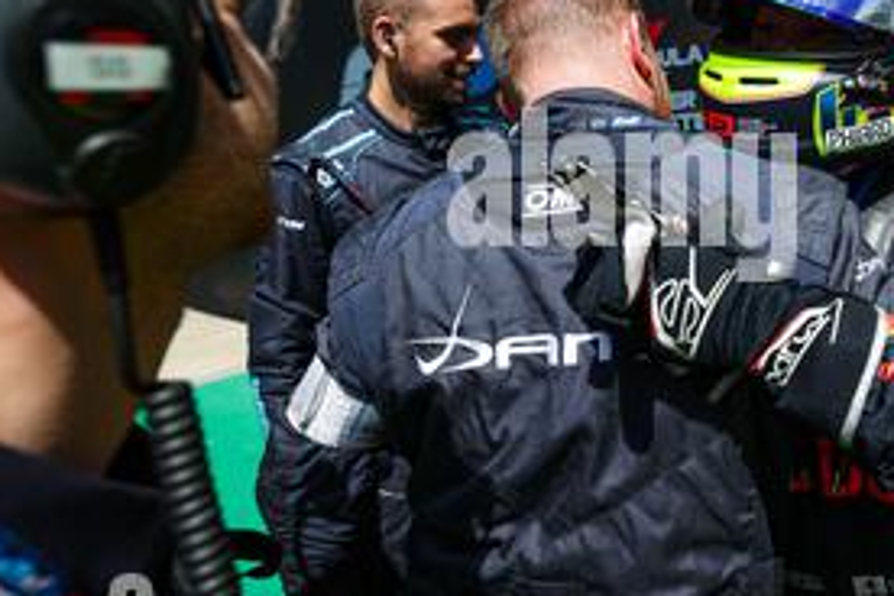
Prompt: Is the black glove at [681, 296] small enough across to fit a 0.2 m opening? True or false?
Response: true

